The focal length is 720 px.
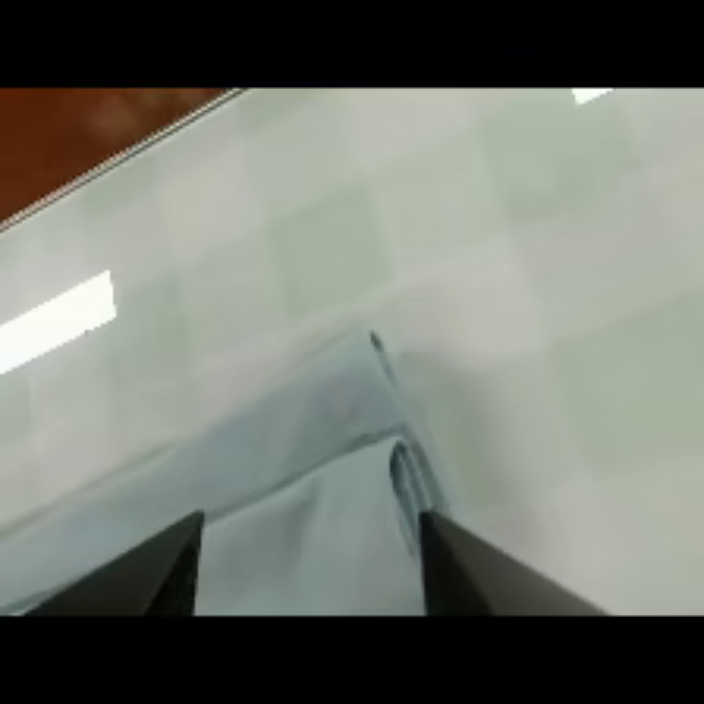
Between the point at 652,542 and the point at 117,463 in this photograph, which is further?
the point at 117,463

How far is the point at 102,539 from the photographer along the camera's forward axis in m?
0.269

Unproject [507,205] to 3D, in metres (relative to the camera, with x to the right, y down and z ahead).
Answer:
(0.062, -0.057, 0.221)

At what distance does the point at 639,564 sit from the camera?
0.617ft

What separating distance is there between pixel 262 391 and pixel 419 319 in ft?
0.197

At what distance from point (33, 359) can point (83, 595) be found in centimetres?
18.6

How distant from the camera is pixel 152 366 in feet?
0.889

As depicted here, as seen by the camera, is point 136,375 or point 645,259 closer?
point 645,259

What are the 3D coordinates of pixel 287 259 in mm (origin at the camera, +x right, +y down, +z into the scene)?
(-6, -47, 254)

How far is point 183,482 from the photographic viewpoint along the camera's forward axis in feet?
0.845

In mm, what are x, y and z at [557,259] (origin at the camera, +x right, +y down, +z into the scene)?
(74, -39, 211)

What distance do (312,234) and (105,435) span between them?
0.109 meters

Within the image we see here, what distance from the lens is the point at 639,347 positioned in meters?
0.197

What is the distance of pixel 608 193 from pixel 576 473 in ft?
0.266

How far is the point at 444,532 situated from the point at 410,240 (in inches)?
3.97

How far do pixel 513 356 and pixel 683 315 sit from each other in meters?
0.045

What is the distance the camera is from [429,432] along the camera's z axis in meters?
0.221

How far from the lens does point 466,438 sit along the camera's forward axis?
0.216 m

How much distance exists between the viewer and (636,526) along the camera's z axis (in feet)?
0.628

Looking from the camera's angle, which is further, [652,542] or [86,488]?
[86,488]

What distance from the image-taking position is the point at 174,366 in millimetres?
266
